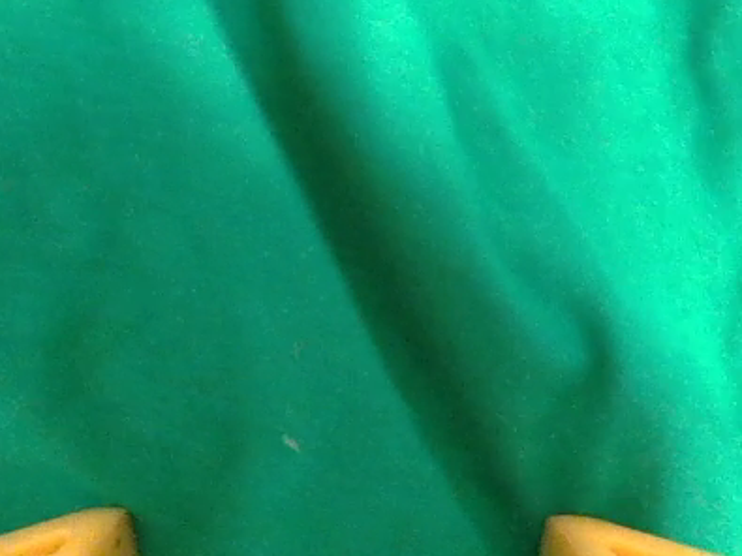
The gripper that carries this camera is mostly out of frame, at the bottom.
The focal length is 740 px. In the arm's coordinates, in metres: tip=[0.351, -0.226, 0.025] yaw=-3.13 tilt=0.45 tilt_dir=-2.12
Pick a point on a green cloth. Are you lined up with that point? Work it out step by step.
Green cloth: pixel (352, 200)
Where the gripper would land: (339, 550)
Offset right in the picture: about 0.001 m
Offset up in the picture: about 0.044 m
Picture right, in the arm's axes = (cos(yaw), sin(yaw)) = (cos(-3.13), sin(-3.13)) = (-1.000, -0.012)
Picture up, in the arm's axes = (-sin(yaw), cos(yaw)) = (0.012, -1.000)
Move = offset right * picture right + offset up * picture up = 0.001 * (-1.000, -0.012) + 0.044 * (0.012, -1.000) = (0.000, -0.044) m
Target = tip + move = (0.351, -0.226) + (0.000, -0.044) = (0.351, -0.270) m
Length of the move = sqrt(0.000^2 + (-0.044)^2) = 0.044 m
Lined up (within 0.02 m)? 0.044 >= 0.02, so no
